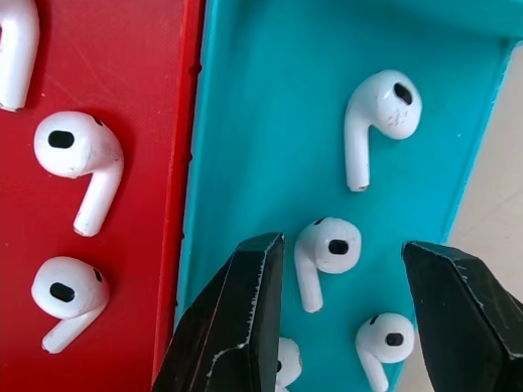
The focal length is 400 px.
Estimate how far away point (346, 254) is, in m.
0.107
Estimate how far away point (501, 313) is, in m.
0.068
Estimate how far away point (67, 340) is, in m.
0.111
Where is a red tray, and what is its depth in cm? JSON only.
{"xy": [121, 44], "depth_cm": 8.9}
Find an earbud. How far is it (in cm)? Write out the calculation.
Location: (76, 146)
Endpoints: (58, 113), (108, 208)
Apparent size = √((108 − 58)² + (208 − 113)²) = 107 px
True size ≈ 2.4 cm
Depth = focal length × true size / apparent size = 400 × 2.4 / 107 = 9.0 cm
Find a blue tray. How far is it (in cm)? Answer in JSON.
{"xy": [288, 49], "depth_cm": 9.3}
